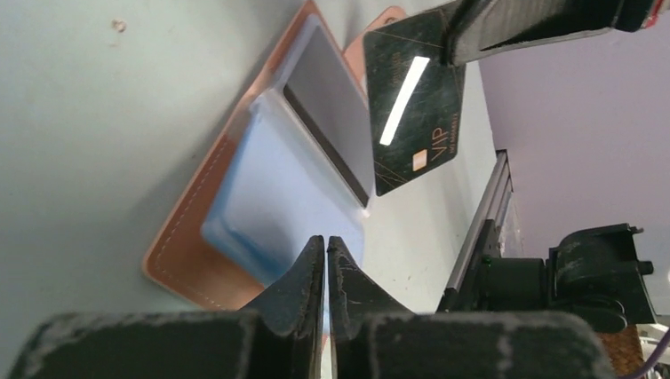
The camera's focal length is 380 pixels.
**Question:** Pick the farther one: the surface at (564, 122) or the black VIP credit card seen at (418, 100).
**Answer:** The surface at (564, 122).

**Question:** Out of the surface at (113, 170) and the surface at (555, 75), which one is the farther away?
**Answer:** The surface at (555, 75).

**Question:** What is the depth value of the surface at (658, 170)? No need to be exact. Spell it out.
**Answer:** Fifty-seven centimetres.

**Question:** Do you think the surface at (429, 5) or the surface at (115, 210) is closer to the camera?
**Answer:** The surface at (115, 210).

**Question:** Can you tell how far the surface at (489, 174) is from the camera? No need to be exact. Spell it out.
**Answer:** Fifty-four centimetres.

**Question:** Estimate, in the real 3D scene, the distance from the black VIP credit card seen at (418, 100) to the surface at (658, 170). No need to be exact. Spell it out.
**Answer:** Sixty centimetres.

